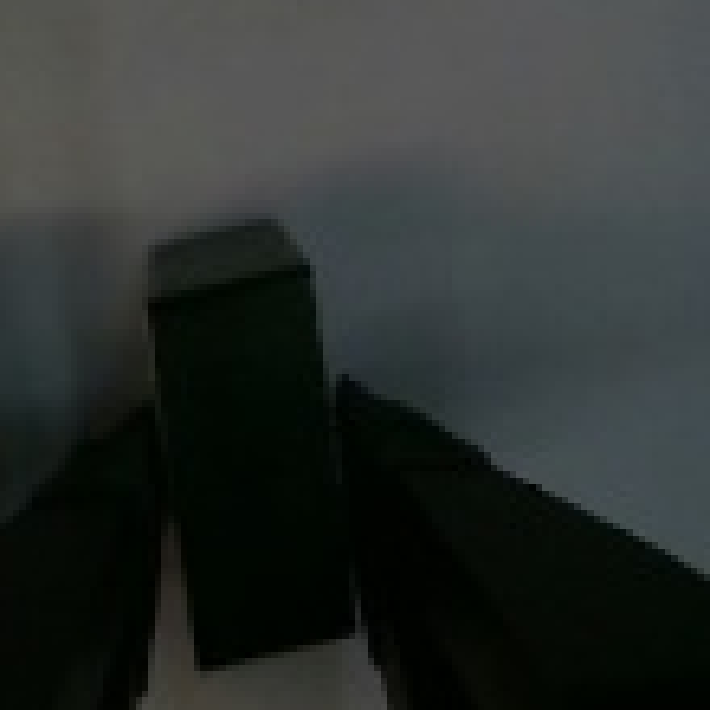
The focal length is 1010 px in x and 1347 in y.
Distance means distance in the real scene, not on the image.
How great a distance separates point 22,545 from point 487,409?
3.48 inches

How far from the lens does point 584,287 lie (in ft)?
0.551

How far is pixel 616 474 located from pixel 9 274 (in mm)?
101

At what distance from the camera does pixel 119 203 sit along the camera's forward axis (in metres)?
0.154

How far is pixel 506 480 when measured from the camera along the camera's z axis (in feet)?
0.368

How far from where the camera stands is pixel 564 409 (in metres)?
0.170

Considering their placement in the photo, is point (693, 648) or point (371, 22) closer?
point (693, 648)

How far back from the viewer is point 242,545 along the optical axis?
125mm

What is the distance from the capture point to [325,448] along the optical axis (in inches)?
4.89

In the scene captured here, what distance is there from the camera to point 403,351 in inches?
6.45

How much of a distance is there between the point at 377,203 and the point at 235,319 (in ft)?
0.155

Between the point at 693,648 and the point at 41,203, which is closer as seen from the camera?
the point at 693,648

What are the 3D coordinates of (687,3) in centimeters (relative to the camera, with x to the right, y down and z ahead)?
(5.1, -4.1, 16.4)

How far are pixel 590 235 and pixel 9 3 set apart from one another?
3.73 inches

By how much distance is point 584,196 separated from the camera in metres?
0.166

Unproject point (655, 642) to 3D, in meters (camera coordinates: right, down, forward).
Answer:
(0.023, 0.017, 0.084)

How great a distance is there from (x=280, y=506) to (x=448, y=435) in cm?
2.1

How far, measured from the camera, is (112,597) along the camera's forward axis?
0.330 feet

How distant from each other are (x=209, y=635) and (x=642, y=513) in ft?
0.268

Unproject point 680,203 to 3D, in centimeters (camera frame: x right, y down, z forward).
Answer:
(5.1, -1.8, 16.8)

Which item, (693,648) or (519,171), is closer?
(693,648)
